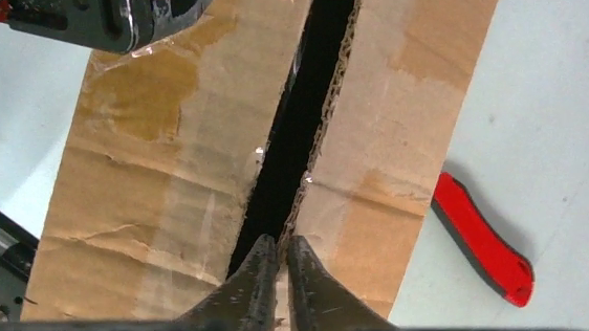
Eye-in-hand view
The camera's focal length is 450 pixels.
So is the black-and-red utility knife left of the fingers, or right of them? right
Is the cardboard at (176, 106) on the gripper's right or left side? left
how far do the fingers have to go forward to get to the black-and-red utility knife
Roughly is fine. 0.12 m
